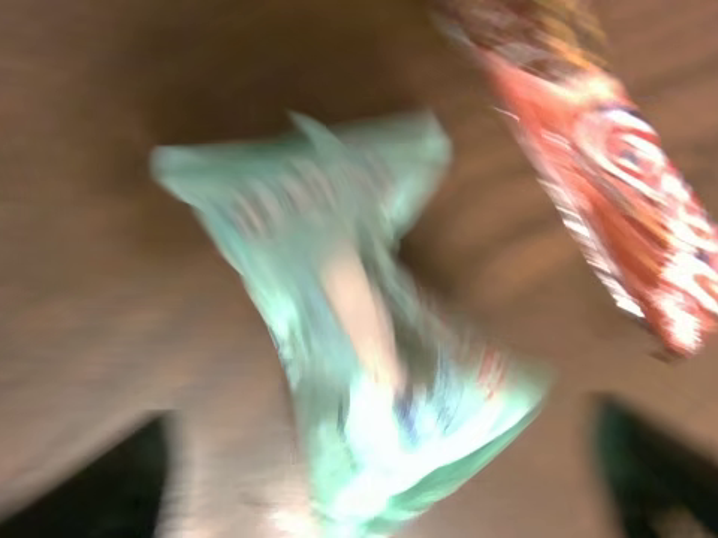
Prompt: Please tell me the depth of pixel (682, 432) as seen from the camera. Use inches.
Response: 8.7 inches

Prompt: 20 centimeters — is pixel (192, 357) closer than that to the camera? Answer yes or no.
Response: yes

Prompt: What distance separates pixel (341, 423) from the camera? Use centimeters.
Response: 17.1 centimeters

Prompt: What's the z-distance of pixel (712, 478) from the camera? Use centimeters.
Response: 6.1 centimeters

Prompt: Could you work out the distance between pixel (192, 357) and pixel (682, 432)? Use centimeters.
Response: 21.9 centimeters

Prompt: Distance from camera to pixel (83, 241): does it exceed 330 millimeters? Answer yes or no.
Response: no

